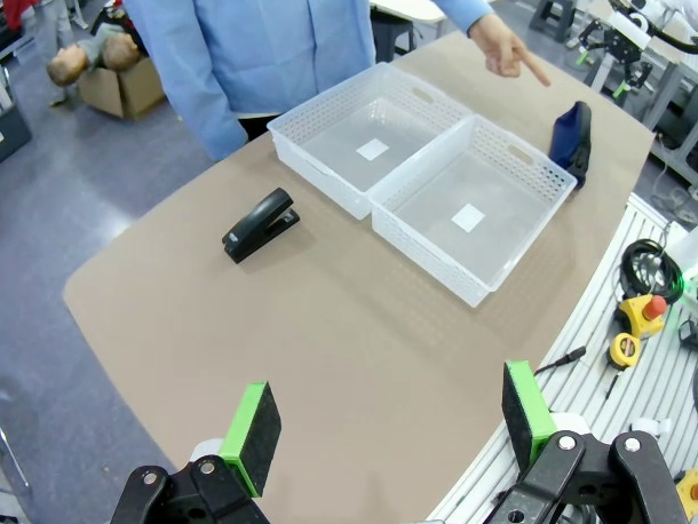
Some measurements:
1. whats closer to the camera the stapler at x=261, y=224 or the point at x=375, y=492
the point at x=375, y=492
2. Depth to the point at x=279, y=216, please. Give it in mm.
610 millimetres
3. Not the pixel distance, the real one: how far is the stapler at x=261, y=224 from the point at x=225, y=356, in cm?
18.5 centimetres
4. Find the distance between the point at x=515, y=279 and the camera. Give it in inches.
23.2 inches
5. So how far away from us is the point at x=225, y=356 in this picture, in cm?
51.0 centimetres
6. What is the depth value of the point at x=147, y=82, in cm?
197.8 centimetres
